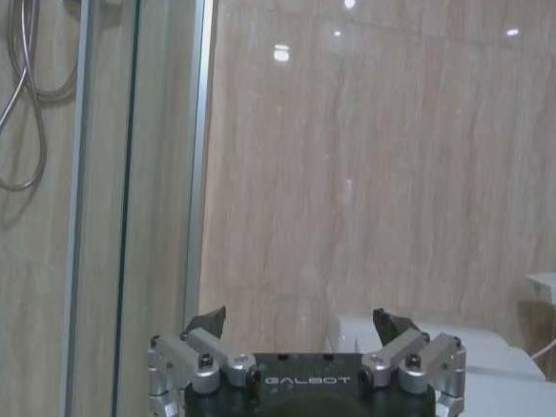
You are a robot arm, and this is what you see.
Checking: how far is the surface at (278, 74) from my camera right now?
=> about 89.0 cm
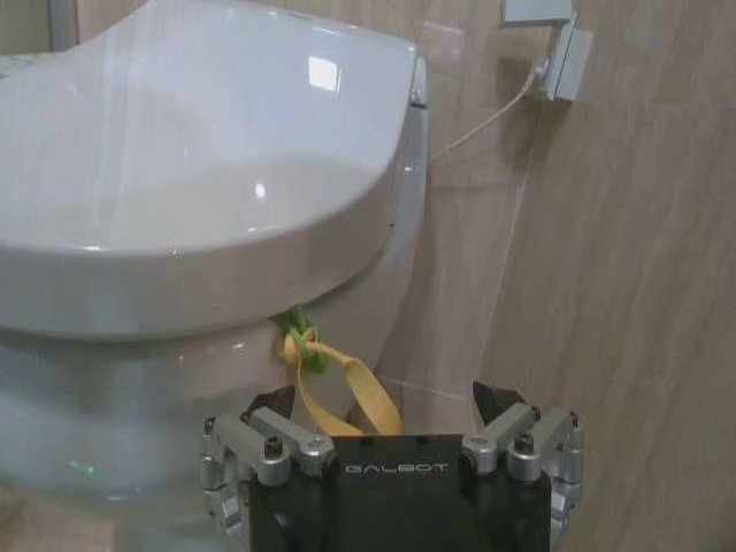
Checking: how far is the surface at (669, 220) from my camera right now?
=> about 39.3 cm
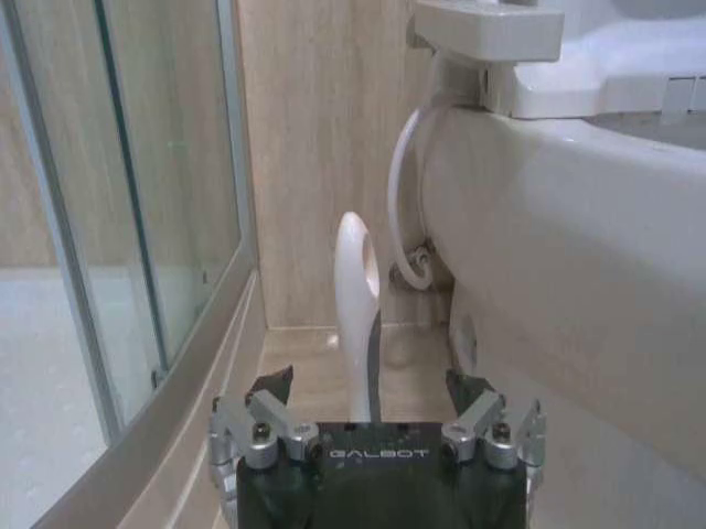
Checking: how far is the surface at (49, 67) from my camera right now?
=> about 30.9 cm
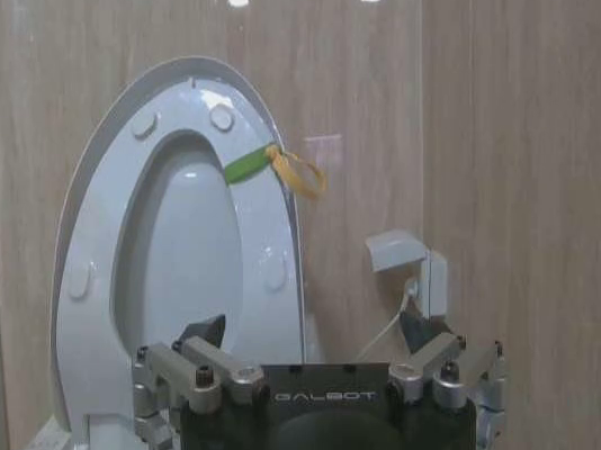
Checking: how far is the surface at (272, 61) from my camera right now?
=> about 86.1 cm
